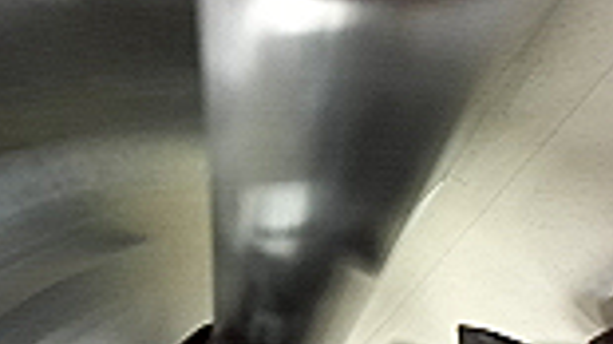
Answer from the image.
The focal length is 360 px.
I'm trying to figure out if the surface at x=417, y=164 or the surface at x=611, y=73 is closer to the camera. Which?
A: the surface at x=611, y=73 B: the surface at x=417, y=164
B
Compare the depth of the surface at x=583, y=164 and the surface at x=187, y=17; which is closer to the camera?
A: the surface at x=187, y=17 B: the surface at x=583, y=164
A
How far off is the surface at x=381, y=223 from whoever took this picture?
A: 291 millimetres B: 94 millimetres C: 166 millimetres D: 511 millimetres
B
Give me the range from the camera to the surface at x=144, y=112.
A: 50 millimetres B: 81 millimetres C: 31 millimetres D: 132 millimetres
D
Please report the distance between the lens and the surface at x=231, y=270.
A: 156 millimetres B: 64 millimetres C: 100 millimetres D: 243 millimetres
C
